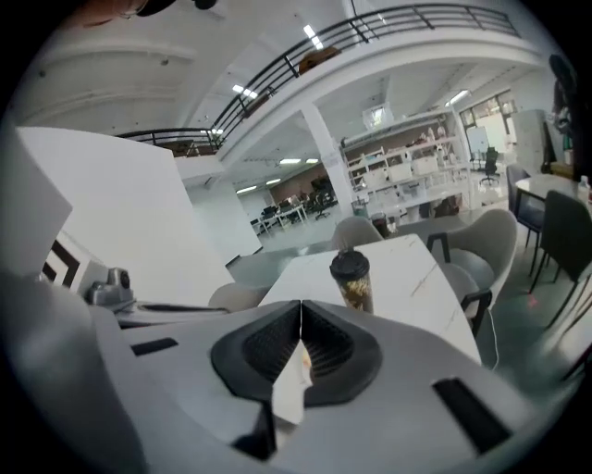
Quick one: depth of pixel x=363, y=220 (cm)?
88
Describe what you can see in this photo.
A gripper with dark ribbed fingers is in the foreground, facing a pale table with a black-lidded cup on it. Chairs stand around the table, and behind it are white shelves and desks. A curved upper level with a dark railing runs overhead.
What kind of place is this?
An open office-like room with an upper level
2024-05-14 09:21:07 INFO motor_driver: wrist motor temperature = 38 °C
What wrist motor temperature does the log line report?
The log line reports a wrist motor temperature of 38 °C.
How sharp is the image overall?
It is somewhat soft and hazy, with the background details looking blurry.
please estimate depth for the dark lidded cup at x=351, y=278
[cm]
26
Please tell me the depth of pixel x=205, y=190 as seen from the camera. [cm]
371
Range to pixel x=219, y=193 (cm)?
405
